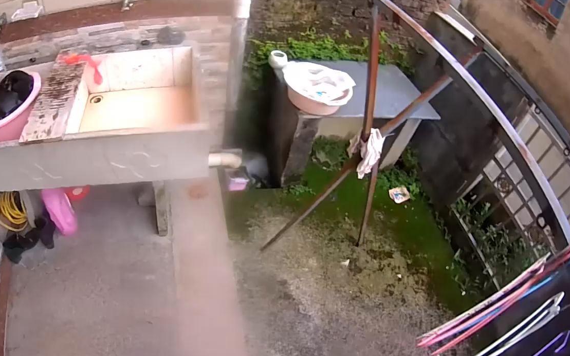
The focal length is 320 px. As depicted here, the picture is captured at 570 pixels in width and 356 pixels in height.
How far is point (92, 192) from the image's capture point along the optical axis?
4.738 feet

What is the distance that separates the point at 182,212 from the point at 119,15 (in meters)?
1.028

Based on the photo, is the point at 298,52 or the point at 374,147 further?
the point at 298,52

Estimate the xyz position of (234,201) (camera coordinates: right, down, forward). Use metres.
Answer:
(-0.287, 0.132, 1.787)

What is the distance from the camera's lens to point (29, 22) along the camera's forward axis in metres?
0.870

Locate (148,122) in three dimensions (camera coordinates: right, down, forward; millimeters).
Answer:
(-638, -267, 1387)

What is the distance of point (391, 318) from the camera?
1.695 meters

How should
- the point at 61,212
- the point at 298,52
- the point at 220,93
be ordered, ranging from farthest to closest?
the point at 298,52 > the point at 220,93 > the point at 61,212

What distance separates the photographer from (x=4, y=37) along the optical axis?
85.0 centimetres

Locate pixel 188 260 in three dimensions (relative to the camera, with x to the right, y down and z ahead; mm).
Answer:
(-462, 406, 1455)

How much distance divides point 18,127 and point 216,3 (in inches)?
35.26

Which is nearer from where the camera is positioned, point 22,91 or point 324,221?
point 22,91

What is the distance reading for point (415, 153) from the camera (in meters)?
2.300

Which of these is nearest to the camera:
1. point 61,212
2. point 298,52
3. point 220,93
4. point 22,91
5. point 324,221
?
point 22,91

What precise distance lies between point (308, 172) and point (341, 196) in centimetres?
29.4

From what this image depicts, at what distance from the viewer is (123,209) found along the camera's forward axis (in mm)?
1495

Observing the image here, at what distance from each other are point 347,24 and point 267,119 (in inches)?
34.10

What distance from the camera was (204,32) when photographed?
122.7 cm

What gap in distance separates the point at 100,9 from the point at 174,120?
0.657m

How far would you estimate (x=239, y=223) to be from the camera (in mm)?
1705

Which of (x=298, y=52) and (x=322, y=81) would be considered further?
(x=298, y=52)

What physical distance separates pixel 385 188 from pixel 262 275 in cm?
114.0

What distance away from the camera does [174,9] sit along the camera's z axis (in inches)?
44.39
